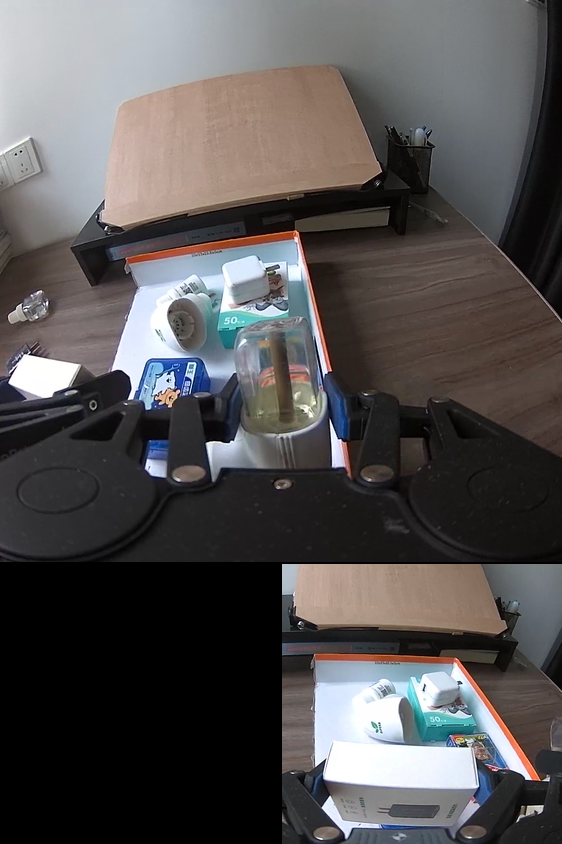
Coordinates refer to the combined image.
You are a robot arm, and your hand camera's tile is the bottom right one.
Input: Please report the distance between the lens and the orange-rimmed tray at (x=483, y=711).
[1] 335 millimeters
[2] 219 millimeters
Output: 1
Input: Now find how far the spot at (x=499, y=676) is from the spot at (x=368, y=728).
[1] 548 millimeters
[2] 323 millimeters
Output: 2
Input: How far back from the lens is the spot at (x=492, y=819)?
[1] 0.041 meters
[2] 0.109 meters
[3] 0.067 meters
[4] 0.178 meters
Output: 3
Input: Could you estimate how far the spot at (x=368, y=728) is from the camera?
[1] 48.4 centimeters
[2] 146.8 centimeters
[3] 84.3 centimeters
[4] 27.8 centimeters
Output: 4
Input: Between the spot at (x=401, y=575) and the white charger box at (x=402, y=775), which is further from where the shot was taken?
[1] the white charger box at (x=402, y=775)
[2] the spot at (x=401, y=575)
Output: 2
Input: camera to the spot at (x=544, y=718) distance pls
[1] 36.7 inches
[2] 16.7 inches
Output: 2
